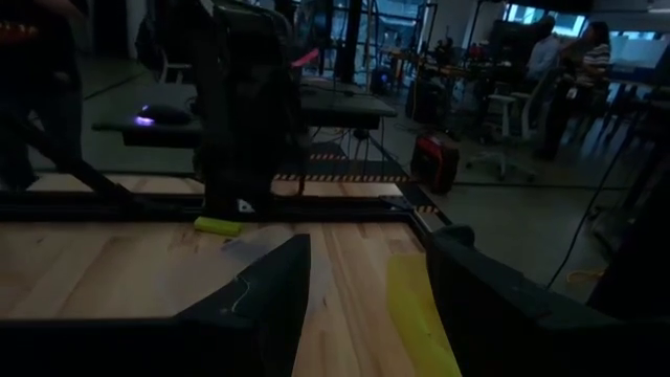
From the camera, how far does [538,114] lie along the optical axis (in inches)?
126.27

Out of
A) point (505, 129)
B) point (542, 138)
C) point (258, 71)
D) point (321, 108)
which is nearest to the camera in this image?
point (258, 71)

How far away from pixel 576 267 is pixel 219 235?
7.637 feet

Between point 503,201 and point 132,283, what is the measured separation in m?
2.92

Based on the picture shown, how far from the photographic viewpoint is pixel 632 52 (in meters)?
3.48

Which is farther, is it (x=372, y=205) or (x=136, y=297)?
(x=372, y=205)

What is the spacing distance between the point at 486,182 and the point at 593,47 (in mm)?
1705

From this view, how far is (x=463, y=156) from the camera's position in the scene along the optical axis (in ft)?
11.90

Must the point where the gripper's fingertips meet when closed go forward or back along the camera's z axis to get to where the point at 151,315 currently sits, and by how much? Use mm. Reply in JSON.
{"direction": "forward", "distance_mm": 299}

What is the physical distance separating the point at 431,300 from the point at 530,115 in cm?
325.1

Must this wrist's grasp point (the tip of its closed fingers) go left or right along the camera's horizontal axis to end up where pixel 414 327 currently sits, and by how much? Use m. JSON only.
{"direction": "right", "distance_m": 0.083}

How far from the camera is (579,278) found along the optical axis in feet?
6.61

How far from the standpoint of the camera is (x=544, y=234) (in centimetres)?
242.5

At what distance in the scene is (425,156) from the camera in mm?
2954

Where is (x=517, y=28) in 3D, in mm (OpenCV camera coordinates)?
(1905, -1699, 3566)

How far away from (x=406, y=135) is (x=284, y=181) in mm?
3519

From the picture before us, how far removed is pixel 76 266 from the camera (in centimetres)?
46.7

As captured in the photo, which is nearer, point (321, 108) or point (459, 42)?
point (321, 108)

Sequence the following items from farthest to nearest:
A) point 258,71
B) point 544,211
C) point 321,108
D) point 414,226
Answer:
point 544,211 → point 321,108 → point 414,226 → point 258,71

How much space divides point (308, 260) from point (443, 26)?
5.10 meters

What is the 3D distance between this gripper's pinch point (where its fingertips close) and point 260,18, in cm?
39.1

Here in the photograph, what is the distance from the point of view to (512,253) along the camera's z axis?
2.14 meters

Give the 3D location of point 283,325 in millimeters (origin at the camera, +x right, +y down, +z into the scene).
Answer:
(-12, 30, 74)

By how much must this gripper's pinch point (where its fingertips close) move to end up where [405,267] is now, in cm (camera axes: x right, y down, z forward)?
(8.5, 9.2, 36.9)

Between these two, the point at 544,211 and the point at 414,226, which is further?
the point at 544,211

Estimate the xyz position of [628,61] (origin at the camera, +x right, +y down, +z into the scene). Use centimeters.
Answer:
(301.9, -132.9, 349.4)

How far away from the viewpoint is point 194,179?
73.4cm
